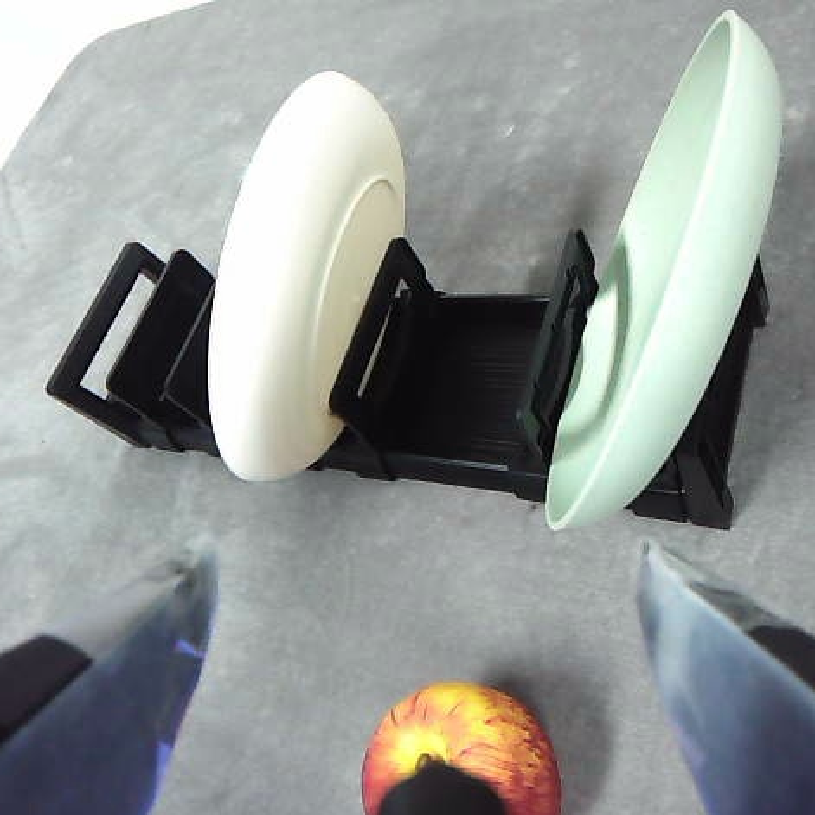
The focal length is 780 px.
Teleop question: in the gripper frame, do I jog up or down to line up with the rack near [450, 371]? Shift down.
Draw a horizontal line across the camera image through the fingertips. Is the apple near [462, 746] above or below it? The apple near [462, 746] appears below the fingertips in the camera image.
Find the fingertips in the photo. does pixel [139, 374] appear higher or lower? Pixel [139, 374] is higher in the photo.
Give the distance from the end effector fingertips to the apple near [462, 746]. Close to 17.5 centimetres.
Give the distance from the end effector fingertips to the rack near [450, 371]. Close to 31.8 centimetres.
